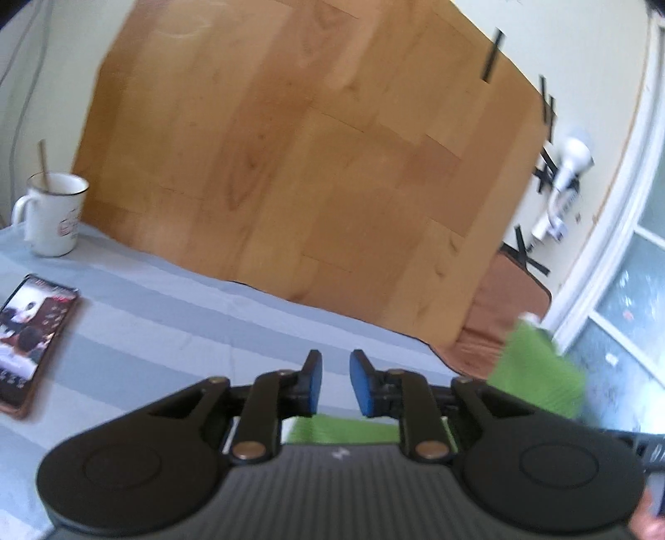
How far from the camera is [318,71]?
13.82 inches

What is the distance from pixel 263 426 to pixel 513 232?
0.655 meters

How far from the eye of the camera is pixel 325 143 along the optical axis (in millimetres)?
410

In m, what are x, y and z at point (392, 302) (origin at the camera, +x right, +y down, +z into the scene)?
(0.095, 0.031, 0.560)

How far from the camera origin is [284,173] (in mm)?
419

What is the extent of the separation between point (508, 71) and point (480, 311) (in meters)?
0.500

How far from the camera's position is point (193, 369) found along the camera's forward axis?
26.1cm

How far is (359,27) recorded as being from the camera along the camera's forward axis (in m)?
0.329

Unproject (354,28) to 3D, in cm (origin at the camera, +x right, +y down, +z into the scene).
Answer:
(2.0, -36.8, 32.8)

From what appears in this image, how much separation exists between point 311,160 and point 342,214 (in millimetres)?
97

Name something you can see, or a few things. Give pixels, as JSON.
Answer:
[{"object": "phone", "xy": [30, 332]}]

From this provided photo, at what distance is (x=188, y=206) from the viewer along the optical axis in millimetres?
401

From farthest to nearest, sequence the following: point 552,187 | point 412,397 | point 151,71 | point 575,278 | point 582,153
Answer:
point 575,278 → point 552,187 → point 582,153 → point 151,71 → point 412,397

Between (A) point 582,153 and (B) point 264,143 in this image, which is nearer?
(B) point 264,143

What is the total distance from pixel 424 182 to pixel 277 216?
0.799 ft

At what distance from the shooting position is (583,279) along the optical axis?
66.5 centimetres

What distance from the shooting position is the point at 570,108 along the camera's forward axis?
1.512 ft

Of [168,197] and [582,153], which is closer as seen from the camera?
[168,197]
